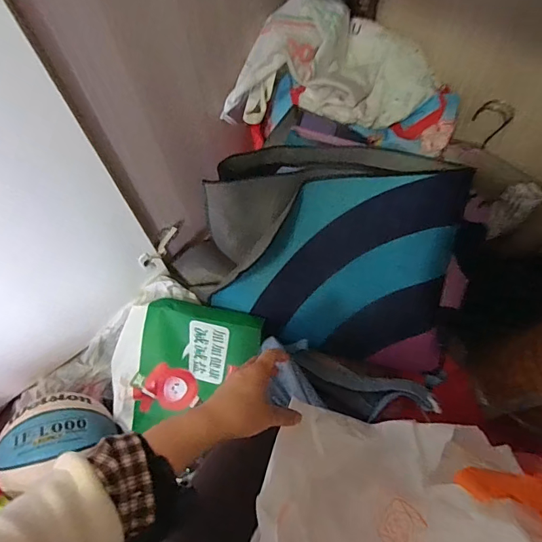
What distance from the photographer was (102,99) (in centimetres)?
64.4

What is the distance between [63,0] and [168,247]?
0.50m

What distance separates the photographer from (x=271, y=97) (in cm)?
89.2

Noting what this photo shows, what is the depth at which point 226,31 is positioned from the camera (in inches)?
30.46

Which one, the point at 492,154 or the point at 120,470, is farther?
the point at 492,154

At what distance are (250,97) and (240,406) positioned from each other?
2.299ft

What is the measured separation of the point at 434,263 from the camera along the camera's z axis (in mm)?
756

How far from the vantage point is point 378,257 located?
0.80 metres

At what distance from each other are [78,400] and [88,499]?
61.6 centimetres

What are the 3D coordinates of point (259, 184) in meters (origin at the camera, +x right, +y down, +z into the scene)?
(-0.022, -0.162, 0.780)

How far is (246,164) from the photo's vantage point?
2.478 feet

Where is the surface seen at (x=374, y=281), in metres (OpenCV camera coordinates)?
(0.200, 0.020, 0.806)

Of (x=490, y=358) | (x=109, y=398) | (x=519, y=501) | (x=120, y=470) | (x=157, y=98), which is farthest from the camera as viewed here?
(x=109, y=398)

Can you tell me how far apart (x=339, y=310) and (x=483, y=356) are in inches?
11.80

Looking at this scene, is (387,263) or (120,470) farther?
(387,263)

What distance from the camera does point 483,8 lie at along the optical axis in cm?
75.6

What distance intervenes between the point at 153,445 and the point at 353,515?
0.26 meters

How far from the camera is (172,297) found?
3.083 feet

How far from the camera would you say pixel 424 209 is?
0.74 m

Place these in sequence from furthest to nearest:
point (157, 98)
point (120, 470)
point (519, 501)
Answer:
point (157, 98)
point (519, 501)
point (120, 470)

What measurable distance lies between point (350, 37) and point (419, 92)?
0.602 feet

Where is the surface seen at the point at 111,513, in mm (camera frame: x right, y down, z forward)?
(-118, 180, 310)

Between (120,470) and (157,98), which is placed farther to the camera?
(157,98)
